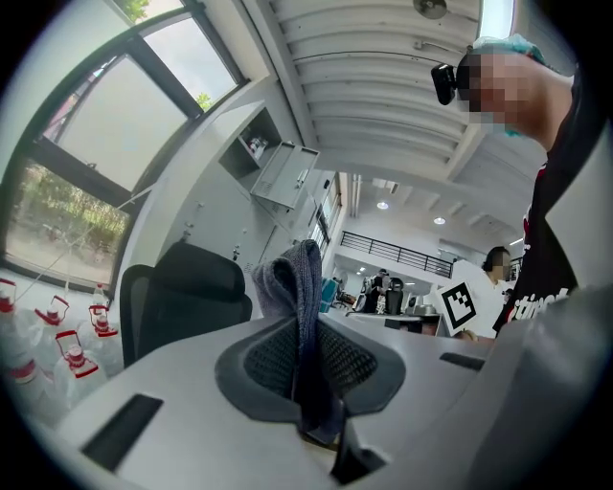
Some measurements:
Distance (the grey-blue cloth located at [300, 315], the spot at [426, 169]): 230 cm
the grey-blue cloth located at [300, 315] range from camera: 9 cm
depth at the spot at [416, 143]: 133 cm
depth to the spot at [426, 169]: 144 cm
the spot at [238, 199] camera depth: 69 cm
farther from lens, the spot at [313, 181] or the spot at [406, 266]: the spot at [406, 266]
